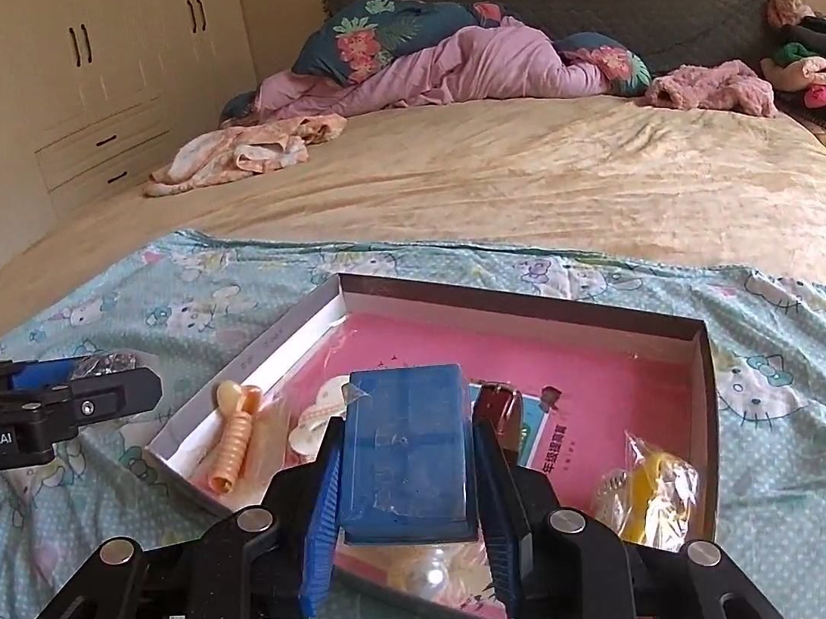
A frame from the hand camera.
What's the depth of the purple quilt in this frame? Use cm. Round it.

131 centimetres

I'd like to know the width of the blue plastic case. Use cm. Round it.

3 centimetres

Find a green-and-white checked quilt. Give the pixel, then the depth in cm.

Green-and-white checked quilt not visible

